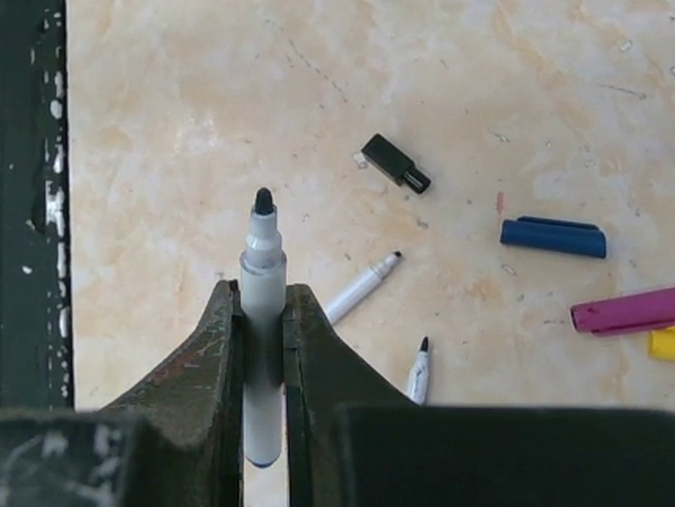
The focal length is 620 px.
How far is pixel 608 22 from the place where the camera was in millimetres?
286

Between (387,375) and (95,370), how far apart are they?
0.488 ft

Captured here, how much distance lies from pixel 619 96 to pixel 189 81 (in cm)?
21.4

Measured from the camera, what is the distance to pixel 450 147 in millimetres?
292

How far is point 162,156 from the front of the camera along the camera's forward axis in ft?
1.06

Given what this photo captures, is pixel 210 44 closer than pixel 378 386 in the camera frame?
No

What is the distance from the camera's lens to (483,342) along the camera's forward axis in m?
0.27

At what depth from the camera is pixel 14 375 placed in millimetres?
316

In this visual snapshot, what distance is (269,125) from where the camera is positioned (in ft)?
1.03

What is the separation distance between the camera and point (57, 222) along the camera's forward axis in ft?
1.08

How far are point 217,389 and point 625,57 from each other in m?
0.27

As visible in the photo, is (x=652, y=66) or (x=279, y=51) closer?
(x=652, y=66)

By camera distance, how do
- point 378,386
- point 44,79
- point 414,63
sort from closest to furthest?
point 378,386 < point 414,63 < point 44,79

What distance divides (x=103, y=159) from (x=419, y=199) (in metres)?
0.17

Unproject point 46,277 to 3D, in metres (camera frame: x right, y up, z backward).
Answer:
(-0.158, -0.013, -0.324)

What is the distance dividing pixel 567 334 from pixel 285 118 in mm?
166

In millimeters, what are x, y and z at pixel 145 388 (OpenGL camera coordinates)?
(-27, -19, -85)

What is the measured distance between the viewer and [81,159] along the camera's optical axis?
13.17 inches

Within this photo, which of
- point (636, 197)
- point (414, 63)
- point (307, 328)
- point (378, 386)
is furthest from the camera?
point (414, 63)

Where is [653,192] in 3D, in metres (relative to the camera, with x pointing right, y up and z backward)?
(0.134, 0.026, -0.269)

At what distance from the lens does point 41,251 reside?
32.8cm

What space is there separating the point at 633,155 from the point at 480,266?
0.267ft
